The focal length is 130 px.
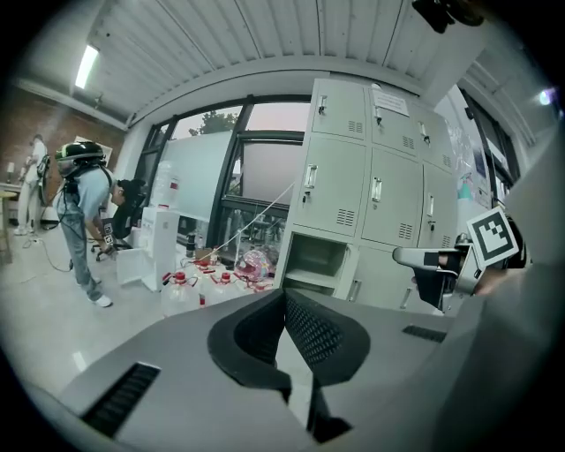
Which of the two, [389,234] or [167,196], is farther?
[167,196]

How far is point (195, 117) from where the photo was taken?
1.707 meters

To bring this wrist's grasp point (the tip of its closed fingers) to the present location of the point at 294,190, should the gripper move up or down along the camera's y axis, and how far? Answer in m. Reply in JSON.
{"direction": "up", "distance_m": 0.208}

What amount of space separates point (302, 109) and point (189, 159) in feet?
5.723

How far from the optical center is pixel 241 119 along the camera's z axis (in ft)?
4.640

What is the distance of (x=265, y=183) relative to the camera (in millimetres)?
1429

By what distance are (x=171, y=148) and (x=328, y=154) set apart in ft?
8.837

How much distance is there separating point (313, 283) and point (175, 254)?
1.474 m

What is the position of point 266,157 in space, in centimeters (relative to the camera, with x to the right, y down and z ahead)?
(-19.1, -78.2, 143.7)

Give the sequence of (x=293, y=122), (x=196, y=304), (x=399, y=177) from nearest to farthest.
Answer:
(x=399, y=177) → (x=196, y=304) → (x=293, y=122)

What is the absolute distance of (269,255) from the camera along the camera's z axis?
1.450 meters

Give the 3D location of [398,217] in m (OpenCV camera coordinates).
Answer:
(0.518, -0.034, 0.488)

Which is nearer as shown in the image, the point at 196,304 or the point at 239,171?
the point at 196,304

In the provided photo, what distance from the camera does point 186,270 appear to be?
3.929 feet

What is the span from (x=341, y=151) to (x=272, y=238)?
109.3cm

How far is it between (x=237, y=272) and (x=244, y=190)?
2.941ft

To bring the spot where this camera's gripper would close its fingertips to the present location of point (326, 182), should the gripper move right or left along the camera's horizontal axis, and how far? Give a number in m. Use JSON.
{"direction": "right", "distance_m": 0.180}

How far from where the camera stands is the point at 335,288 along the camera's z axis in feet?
1.903

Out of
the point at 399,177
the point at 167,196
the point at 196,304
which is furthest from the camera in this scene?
the point at 167,196

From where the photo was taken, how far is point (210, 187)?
153.1cm

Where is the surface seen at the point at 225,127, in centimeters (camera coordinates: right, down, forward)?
(-80.7, -138.4, 155.6)

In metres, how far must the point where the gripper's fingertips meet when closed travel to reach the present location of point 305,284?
0.621

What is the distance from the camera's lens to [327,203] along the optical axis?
0.547m

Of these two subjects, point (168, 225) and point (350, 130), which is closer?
point (350, 130)

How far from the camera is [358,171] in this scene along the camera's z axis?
0.524 m

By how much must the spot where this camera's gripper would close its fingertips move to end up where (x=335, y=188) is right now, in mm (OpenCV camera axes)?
(220, -212, 431)

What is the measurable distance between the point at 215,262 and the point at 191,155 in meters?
1.636
